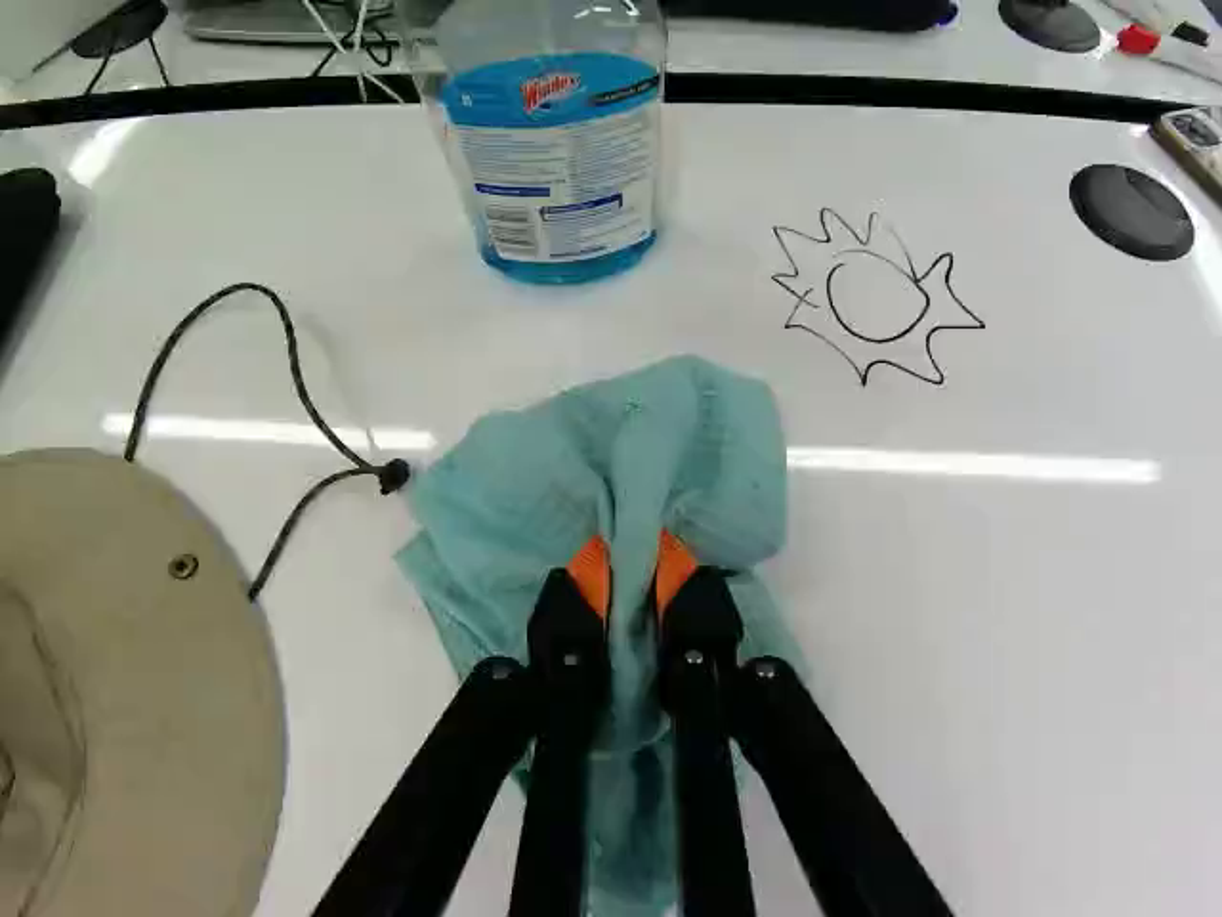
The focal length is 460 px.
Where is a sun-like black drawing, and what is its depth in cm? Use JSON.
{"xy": [879, 304], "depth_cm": 28.0}
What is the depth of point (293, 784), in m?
0.197
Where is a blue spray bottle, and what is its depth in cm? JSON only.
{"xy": [556, 161], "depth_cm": 21.1}
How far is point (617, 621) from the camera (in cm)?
12.8
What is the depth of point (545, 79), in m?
0.182
